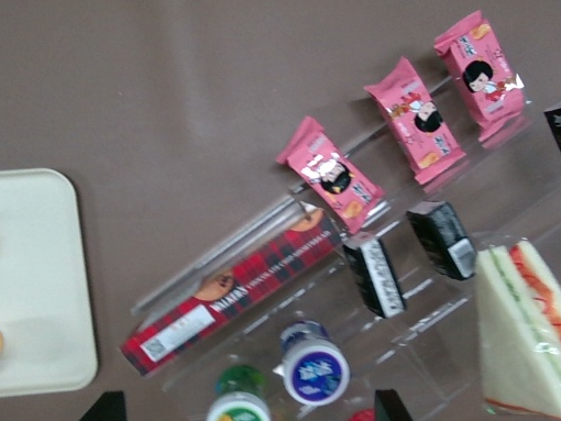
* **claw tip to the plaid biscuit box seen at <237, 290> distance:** 25 centimetres.
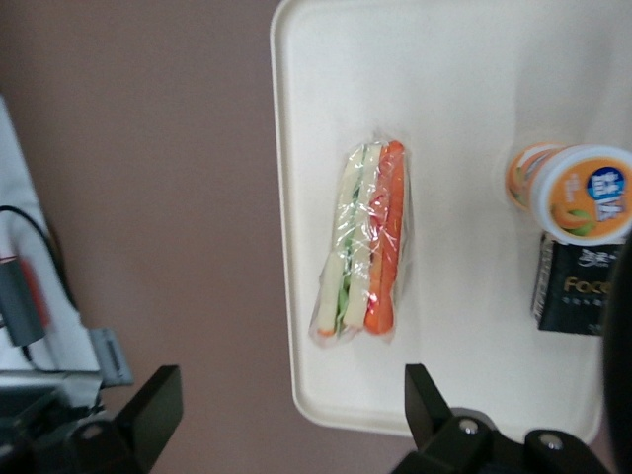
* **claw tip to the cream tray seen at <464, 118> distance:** 22 centimetres.
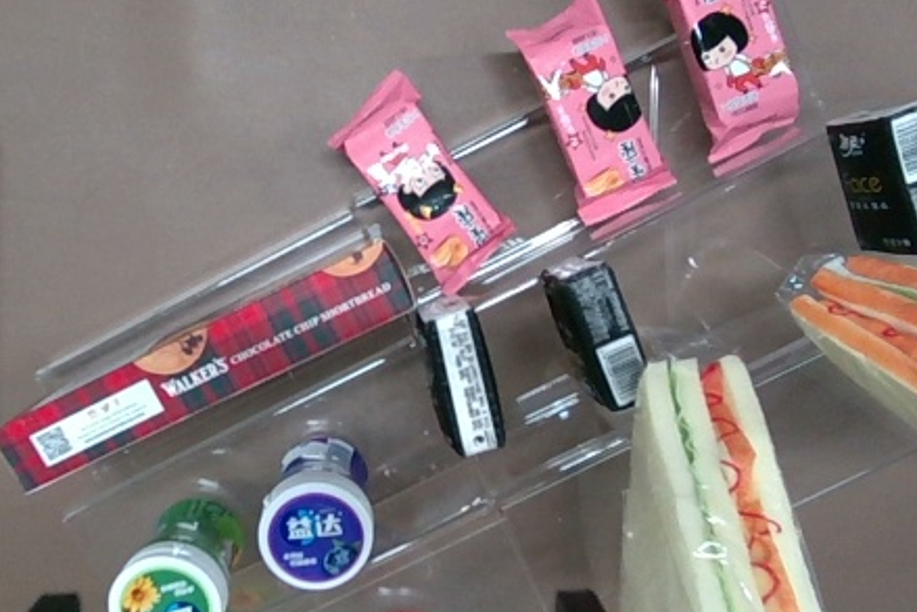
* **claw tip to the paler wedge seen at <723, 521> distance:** 24 centimetres.
